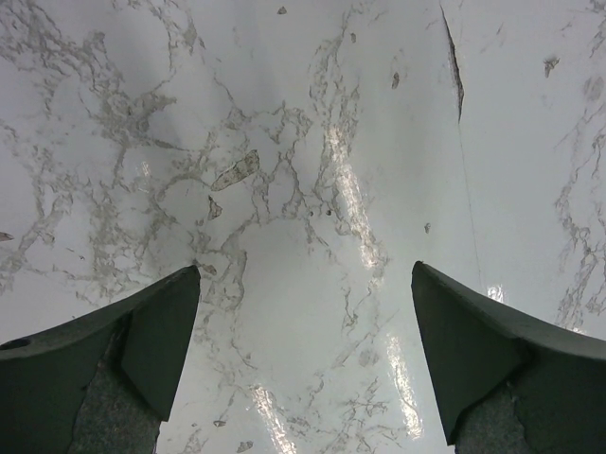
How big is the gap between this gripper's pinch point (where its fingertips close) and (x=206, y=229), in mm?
58

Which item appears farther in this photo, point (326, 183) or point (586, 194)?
point (586, 194)

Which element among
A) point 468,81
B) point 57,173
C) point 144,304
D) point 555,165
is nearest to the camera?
point 144,304

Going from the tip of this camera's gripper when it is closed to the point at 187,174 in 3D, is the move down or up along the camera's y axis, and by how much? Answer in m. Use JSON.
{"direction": "up", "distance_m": 0.043}

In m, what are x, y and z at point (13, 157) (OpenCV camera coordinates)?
(-0.121, -0.029, 0.151)

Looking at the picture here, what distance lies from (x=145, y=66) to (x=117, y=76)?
0.038ft

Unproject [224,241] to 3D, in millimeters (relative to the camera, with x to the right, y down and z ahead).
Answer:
(-41, 6, 181)

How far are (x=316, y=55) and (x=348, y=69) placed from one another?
0.053 feet

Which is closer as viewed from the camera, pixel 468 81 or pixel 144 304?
pixel 144 304

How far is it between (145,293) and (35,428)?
0.164 feet

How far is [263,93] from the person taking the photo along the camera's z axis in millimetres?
164

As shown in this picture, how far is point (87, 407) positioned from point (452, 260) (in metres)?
0.189

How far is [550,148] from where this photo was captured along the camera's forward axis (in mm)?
203

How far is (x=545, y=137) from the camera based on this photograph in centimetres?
20.0

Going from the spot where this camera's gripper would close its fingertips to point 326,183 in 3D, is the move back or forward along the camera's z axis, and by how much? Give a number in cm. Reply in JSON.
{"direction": "forward", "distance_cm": 3.4}

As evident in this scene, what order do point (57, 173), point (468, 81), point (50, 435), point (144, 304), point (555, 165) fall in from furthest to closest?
point (555, 165) > point (468, 81) > point (57, 173) > point (144, 304) > point (50, 435)

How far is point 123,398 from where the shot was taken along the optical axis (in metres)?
0.088

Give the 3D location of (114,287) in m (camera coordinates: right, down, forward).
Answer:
(-0.093, 0.028, 0.177)

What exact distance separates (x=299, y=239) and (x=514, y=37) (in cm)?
14.5

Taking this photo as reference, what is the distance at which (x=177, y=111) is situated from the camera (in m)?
0.159

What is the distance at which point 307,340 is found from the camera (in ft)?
0.686

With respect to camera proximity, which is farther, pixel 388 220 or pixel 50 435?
pixel 388 220

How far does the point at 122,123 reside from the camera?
156mm

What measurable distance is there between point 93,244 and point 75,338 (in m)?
0.105

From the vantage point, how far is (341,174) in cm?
18.3

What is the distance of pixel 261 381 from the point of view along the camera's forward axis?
211mm

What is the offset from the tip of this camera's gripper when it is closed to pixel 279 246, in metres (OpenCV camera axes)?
(-0.013, -0.009, 0.039)
